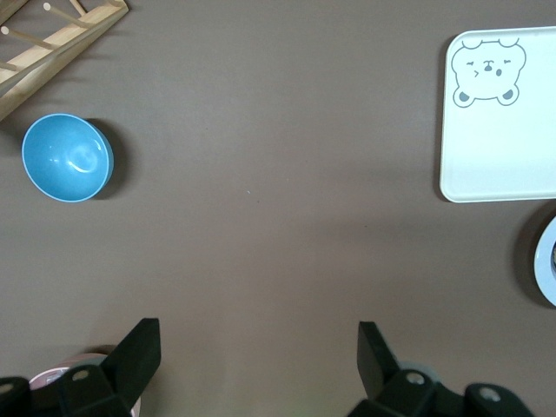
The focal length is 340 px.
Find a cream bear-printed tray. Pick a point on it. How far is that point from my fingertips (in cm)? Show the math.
Where the fingertips would meet: pixel (259, 339), depth ≈ 16.4 cm
Cream bear-printed tray: pixel (499, 129), depth ≈ 54.4 cm
Forward = object depth - fingertip depth = 54.4 - 16.4 = 38.0 cm
Right of the fingertips ≈ 36.6 cm
Down from the fingertips ≈ -19.7 cm
Distance = sqrt(forward^2 + right^2 + down^2) = sqrt(38.0^2 + 36.6^2 + (-19.7)^2) = 56.3 cm
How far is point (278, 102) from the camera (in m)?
0.543
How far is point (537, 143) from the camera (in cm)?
54.8
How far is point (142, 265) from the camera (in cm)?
60.1
